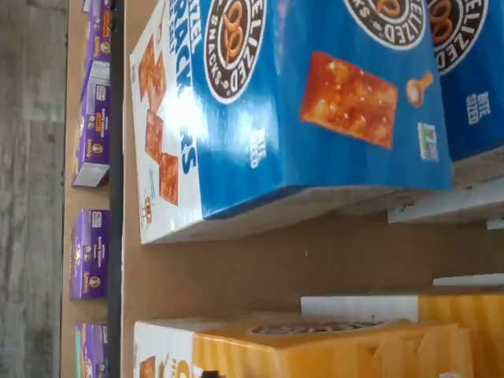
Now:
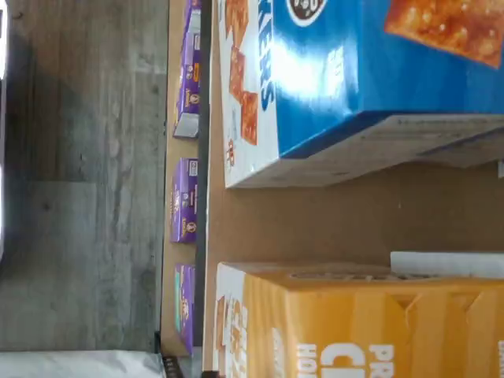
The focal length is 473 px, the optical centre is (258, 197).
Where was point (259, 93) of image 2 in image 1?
[180, 157]
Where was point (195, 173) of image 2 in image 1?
[99, 224]
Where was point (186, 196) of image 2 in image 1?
[88, 249]
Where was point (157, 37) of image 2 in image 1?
[54, 85]
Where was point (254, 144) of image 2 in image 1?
[175, 204]
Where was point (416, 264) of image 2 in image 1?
[325, 308]
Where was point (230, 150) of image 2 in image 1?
[147, 207]
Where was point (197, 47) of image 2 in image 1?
[99, 97]
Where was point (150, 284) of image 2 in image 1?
[46, 346]
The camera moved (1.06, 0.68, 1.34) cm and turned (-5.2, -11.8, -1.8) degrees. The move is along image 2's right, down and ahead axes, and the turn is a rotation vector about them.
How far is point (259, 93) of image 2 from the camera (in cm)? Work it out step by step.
Same point in image 1: (180, 157)
Lens distortion: small
With the camera's turn undone = (180, 157) rotated by (5.2, 11.8, 1.8) degrees = (280, 113)
Shift in x = 280 - 259 = 21 px
Pixels from centre = 280 - 258 = 22 px
Depth = (focal length * move right - pixels from centre * move ahead) / shift = (473 * 1.06 - 22 * 1.34) / 21 = (501.38 - 29.48) / 21 = 471.9 / 21 = 22.5 cm
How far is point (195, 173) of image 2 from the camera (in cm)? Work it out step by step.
Same point in image 1: (99, 224)
Lens distortion: small
With the camera's turn undone = (99, 224) rotated by (5.2, 11.8, 1.8) degrees = (202, 177)
Shift in x = 202 - 195 = 7 px, too small to triangulate
Depth: about 78.0 cm
